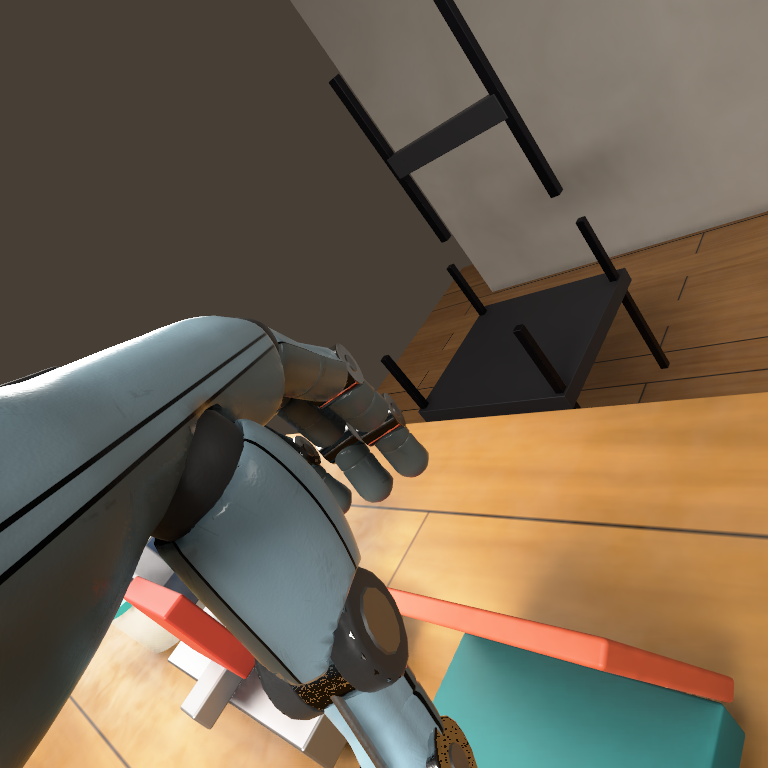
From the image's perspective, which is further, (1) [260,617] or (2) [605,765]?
(2) [605,765]

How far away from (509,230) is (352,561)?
115.34 inches

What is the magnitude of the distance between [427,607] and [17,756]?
8.19 inches

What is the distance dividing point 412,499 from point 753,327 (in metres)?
1.721

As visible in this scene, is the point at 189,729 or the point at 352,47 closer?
the point at 189,729

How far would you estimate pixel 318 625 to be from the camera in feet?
0.358

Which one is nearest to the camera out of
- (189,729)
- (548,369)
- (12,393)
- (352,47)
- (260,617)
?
(12,393)

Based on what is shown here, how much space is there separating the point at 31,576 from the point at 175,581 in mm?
495

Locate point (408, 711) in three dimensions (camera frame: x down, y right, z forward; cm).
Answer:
(6.6, 0.5, 12.1)

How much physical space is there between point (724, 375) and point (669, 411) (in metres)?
1.563

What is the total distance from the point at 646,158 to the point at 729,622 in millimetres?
2384

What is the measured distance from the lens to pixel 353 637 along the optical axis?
0.363ft

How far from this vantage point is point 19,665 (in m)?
0.059

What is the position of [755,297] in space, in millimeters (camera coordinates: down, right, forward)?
(-276, 1186, 1929)

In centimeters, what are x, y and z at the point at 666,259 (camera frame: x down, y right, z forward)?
(-49.6, 112.7, 240.9)

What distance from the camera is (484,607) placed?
0.401 m

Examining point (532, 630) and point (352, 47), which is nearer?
point (532, 630)

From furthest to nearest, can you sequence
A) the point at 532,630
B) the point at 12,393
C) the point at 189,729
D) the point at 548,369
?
the point at 548,369
the point at 189,729
the point at 532,630
the point at 12,393

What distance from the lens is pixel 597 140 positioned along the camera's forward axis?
7.715ft

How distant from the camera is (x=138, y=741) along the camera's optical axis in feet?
1.749

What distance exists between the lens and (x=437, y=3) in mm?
1215

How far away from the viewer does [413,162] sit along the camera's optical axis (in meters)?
1.527

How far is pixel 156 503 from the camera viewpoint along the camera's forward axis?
8.9 centimetres
